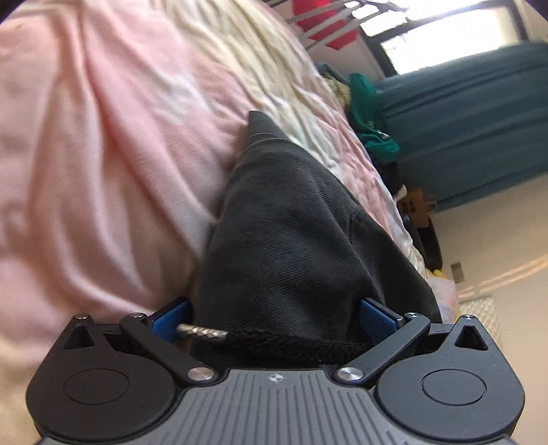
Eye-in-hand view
**Question:** From the viewpoint of this shot, is the cardboard box at [416, 202] under 2 feet away?
(A) No (B) Yes
**Answer:** A

**Question:** How far away from the viewer does the surface at [320, 114] sit?
(A) 0.6 feet (B) 1.5 feet (C) 1.0 feet
**Answer:** B

**Question:** Estimate the camera's range to the surface at [74, 243].
(A) 0.4 feet (B) 0.3 feet
**Answer:** B

**Question:** From where this photo was taken, how far away is the surface at [375, 117]?
(A) 2.6 feet (B) 5.0 feet (C) 9.6 feet
**Answer:** B

**Question:** How far are the cardboard box at [416, 202] and the surface at [425, 100] from each other?
(A) 2.5 feet (B) 1.1 feet (C) 0.7 feet (D) 1.6 feet
**Answer:** A

**Question:** Find the distance between the surface at [481, 142] and the surface at [453, 156].
(A) 0.9 feet (B) 0.6 feet
**Answer:** A

